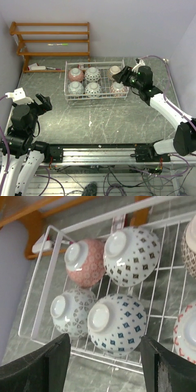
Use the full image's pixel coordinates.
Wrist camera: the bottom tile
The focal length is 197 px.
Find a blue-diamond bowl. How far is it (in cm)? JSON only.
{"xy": [119, 323], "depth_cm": 30.9}
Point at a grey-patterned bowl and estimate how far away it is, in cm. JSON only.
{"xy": [71, 311], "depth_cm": 38.7}
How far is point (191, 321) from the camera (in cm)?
23.4
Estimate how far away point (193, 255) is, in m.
0.264
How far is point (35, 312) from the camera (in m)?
0.649
